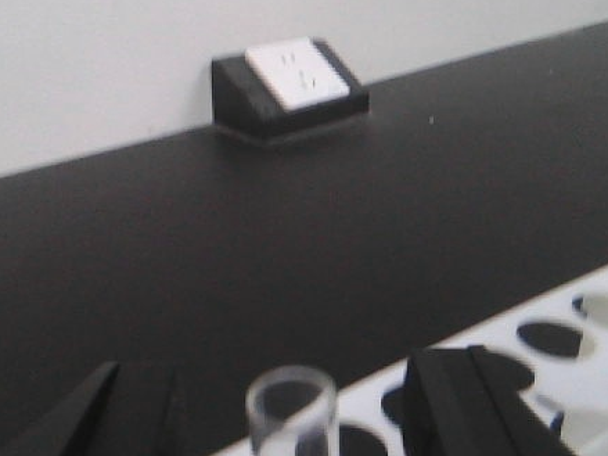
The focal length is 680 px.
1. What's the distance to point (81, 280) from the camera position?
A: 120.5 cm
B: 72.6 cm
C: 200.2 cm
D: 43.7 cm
D
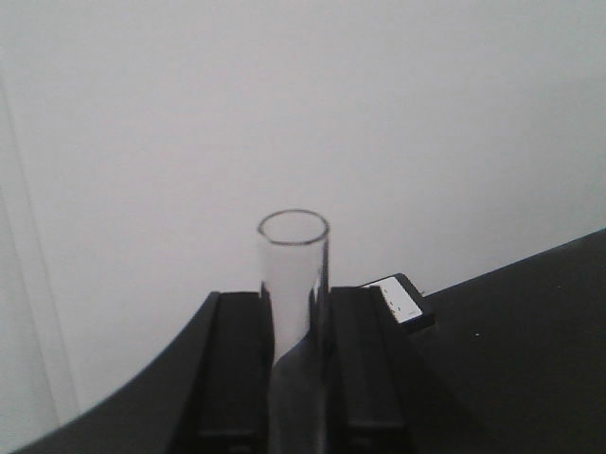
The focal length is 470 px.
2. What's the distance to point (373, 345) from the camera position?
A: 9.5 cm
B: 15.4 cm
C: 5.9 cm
A
